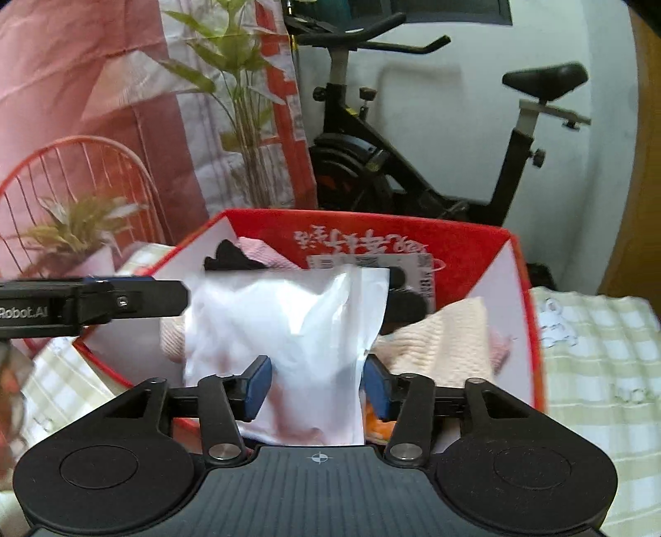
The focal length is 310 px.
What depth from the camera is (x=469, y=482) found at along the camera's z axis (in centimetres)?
4.2

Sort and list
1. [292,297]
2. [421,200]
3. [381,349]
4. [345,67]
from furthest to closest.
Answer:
[345,67]
[421,200]
[381,349]
[292,297]

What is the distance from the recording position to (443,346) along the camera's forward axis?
163 mm

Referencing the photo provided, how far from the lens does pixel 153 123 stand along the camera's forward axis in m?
0.526

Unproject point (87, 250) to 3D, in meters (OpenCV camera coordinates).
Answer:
(-0.468, -0.076, 0.499)

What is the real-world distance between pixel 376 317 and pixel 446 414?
71mm

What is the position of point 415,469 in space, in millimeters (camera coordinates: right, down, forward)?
(19, 35, 49)

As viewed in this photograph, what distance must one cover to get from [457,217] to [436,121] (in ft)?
1.758

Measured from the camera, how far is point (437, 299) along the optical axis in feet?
0.952

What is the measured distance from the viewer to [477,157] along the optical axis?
0.931m

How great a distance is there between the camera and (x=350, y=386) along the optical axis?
0.413ft

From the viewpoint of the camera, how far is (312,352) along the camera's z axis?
0.439 feet

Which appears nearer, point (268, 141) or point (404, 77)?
point (268, 141)

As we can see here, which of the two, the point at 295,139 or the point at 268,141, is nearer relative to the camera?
the point at 268,141

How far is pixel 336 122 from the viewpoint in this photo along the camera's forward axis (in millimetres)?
913

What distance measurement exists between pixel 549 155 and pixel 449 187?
0.425 meters

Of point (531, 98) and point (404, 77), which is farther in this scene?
point (404, 77)

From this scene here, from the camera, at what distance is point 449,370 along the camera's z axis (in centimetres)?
15.0

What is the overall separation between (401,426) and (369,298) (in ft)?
0.281

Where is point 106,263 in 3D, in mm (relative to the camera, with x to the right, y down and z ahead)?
(-448, -52, 543)

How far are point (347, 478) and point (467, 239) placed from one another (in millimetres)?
246

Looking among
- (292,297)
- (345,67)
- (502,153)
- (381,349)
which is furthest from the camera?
(502,153)

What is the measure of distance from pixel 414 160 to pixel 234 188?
72.2 cm
